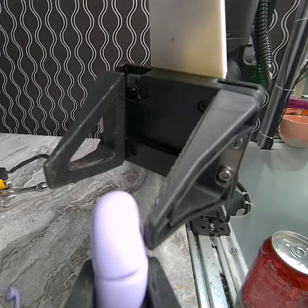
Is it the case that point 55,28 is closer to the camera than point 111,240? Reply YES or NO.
NO
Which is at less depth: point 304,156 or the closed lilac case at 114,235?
the closed lilac case at 114,235
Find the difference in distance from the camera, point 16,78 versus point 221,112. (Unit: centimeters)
56.8 cm
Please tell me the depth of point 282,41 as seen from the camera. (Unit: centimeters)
64.4 cm
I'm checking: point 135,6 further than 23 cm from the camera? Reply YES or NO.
YES
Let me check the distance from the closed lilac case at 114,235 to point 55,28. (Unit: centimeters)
71.2 cm
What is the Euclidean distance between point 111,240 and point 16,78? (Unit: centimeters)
81.4 cm
